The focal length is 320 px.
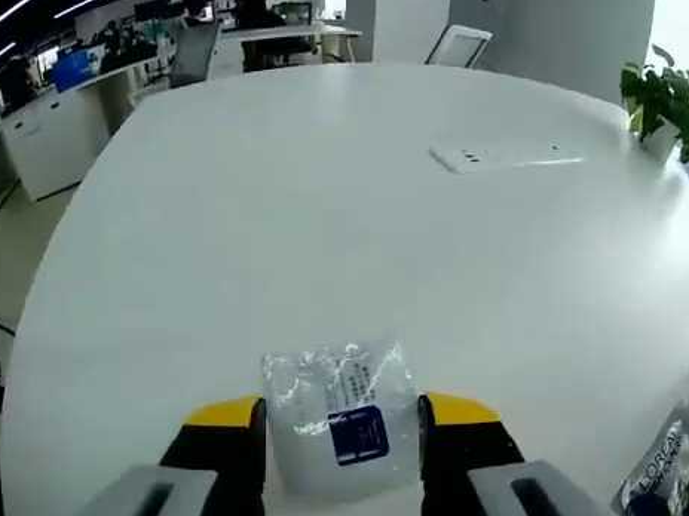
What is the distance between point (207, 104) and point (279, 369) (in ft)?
1.739

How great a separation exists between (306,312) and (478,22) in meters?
3.407

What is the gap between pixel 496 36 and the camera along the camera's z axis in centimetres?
215.7

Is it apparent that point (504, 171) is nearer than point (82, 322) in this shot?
No

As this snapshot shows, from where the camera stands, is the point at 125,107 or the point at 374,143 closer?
the point at 374,143

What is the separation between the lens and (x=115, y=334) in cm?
16.4

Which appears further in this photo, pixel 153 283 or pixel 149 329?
pixel 153 283

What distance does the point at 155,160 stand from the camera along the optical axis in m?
0.331

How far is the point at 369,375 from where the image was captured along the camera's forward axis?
4.92 inches

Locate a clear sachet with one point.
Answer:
(337,412)

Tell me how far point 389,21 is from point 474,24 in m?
1.079

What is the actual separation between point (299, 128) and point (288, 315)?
28.3 cm

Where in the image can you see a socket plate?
[508,156]

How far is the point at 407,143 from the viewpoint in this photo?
355 millimetres

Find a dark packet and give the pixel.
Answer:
(667,500)

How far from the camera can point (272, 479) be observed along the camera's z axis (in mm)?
116

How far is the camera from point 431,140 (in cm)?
36.5

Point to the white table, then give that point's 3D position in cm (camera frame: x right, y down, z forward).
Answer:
[349, 227], at (0.4, -2.4, 24.2)

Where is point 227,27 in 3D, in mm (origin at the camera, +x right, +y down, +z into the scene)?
(-1459, -2905, 2956)

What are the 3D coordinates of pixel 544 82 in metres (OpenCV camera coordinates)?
(1.714, -1.496, 1.963)

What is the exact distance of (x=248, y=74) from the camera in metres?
0.650
